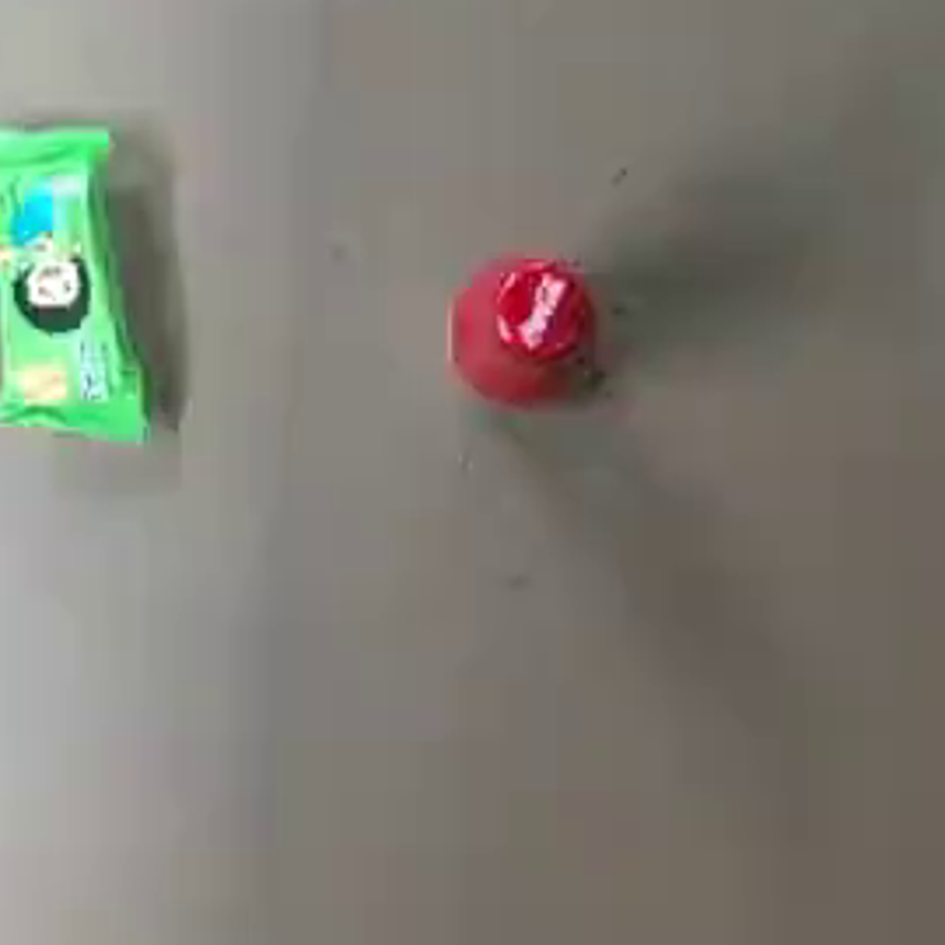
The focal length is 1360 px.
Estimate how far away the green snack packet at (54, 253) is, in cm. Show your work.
Actual span ≈ 11.7 cm
Opposite edges: (41, 130), (74, 433)
Apparent span = √((74 − 41)² + (433 − 130)²) = 305 px
Distance from the camera = focal length × actual span / apparent span = 1360 × 11.7 / 305 = 52.2 cm
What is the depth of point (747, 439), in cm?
55.9
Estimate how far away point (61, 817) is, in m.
0.591
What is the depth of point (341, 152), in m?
0.552
